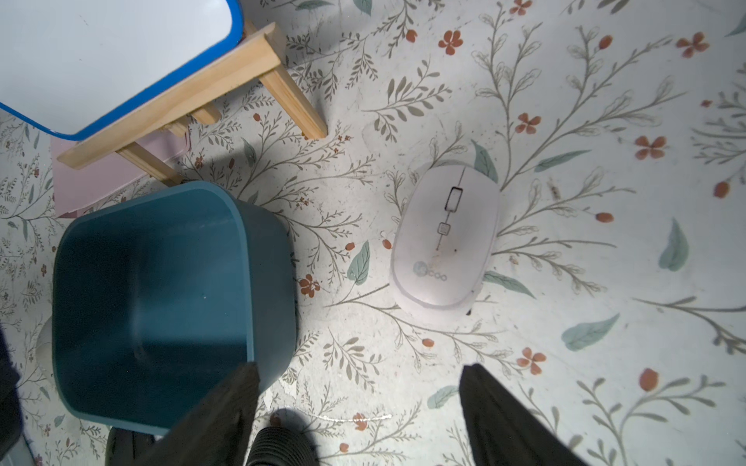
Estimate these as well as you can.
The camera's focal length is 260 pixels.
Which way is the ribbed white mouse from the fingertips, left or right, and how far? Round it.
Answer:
5 cm right
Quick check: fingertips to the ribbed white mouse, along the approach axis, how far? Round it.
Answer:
8 cm
